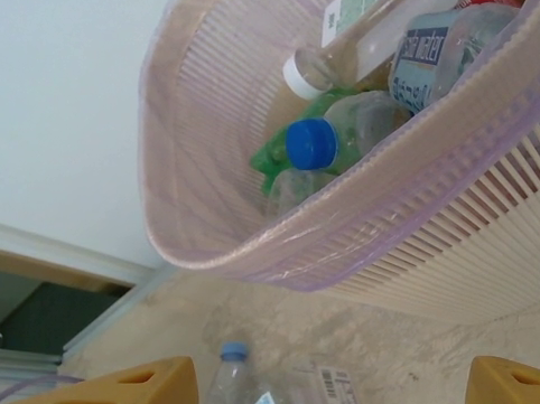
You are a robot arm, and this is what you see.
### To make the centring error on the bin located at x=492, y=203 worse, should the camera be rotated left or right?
left

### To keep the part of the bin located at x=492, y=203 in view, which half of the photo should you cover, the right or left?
left

